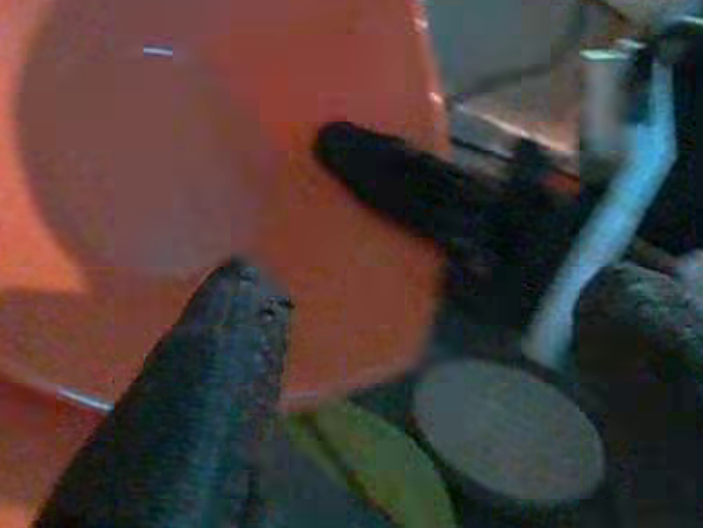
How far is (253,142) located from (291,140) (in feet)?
0.06

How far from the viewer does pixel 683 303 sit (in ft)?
0.28

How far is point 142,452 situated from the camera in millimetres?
62

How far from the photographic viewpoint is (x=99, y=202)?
226mm

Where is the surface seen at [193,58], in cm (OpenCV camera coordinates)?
(-6.0, -7.8, 27.5)

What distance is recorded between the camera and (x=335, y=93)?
28.3 centimetres

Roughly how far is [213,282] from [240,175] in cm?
17.3

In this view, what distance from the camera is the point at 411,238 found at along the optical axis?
0.827ft

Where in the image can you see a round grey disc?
[509,427]

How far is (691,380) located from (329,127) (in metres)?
0.21

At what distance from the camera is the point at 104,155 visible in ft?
0.76

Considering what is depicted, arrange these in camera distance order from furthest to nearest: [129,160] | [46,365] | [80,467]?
[129,160], [46,365], [80,467]

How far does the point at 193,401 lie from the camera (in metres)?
0.07

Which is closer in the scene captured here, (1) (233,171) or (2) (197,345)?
(2) (197,345)

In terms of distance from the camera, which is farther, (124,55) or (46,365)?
(124,55)

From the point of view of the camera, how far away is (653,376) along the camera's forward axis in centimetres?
7.8

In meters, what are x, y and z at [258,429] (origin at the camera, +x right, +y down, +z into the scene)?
(-0.009, 0.016, 0.070)
